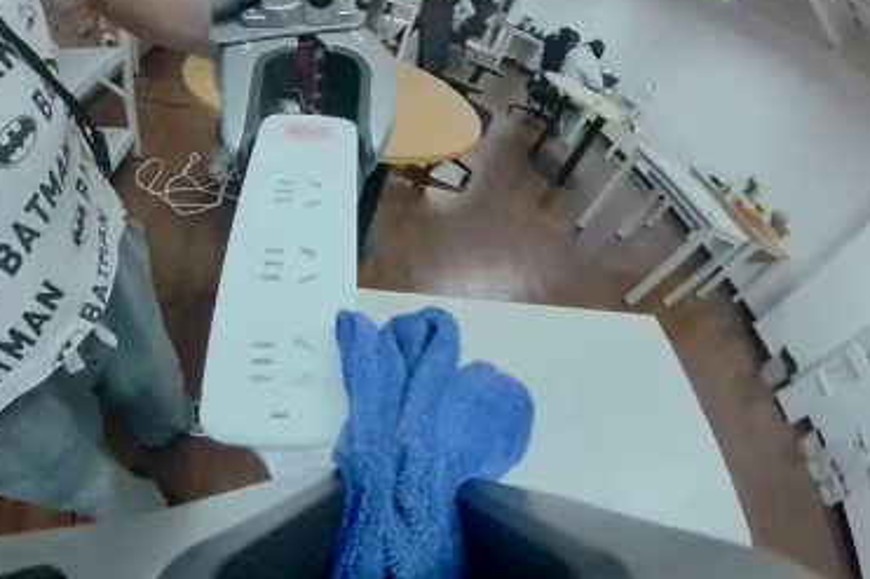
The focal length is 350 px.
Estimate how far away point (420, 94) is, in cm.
114.0
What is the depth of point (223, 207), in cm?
154.1
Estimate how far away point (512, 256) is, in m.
2.063
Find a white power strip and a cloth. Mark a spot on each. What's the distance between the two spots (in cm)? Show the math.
White power strip: at (273, 387), depth: about 11.3 cm
Cloth: at (430, 425), depth: about 10.0 cm
Offset in the image plane: about 5.2 cm
Depth offset = 11.3 - 10.0 = 1.3 cm
Total distance = sqrt(offset in the image plane^2 + depth offset^2) = sqrt(5.2^2 + 1.3^2) = 5.4 cm
